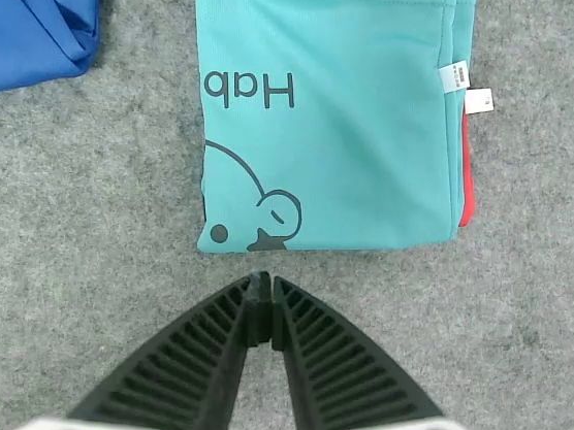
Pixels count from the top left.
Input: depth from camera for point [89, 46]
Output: Its depth is about 256 millimetres.
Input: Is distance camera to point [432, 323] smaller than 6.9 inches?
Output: no
